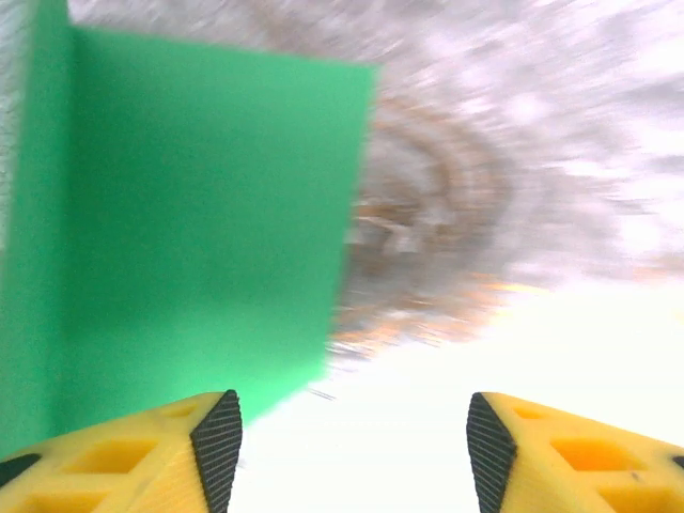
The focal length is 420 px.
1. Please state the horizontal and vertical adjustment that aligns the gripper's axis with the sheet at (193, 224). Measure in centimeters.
left 5.0 cm; up 2.4 cm
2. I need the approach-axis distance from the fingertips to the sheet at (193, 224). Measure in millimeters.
~54 mm
